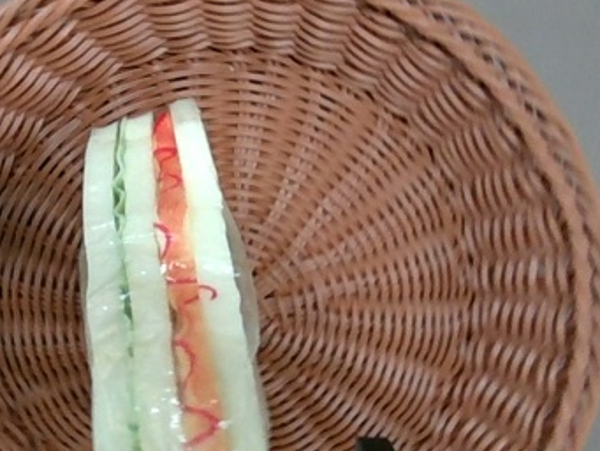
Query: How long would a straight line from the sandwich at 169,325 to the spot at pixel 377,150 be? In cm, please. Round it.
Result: 13
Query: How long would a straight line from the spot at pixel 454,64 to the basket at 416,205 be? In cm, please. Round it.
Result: 7
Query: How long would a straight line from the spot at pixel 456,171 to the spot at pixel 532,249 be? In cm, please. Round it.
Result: 4
